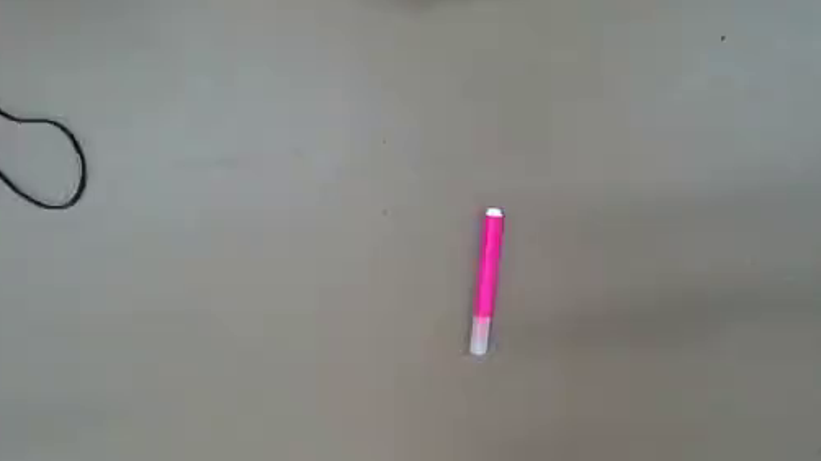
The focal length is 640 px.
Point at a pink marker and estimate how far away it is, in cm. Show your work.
Location: (486, 281)
Opposite edges: (477, 356), (495, 208)
Apparent size = √((495 - 477)² + (356 - 208)²) = 149 px
True size ≈ 13.2 cm
Distance from the camera = focal length × true size / apparent size = 640 × 13.2 / 149 = 56.7 cm
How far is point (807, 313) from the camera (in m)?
0.585
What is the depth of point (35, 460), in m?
0.609
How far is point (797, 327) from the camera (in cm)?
58.8
